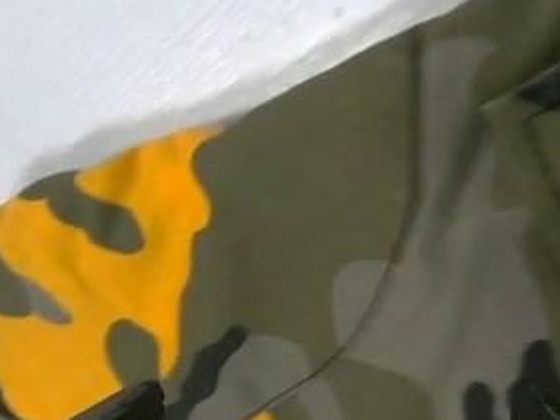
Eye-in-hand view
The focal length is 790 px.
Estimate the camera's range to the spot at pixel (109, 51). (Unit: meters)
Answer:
Approximately 0.278 m.
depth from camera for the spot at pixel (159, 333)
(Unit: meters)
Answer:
About 0.265 m from the camera.
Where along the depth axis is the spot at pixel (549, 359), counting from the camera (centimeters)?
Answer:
Approximately 18.4 cm.
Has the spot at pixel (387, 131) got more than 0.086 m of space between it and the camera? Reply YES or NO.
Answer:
YES
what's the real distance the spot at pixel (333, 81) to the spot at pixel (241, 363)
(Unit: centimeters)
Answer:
That's roughly 9.7 cm.
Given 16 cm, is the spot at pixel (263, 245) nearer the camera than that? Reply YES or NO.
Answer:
NO
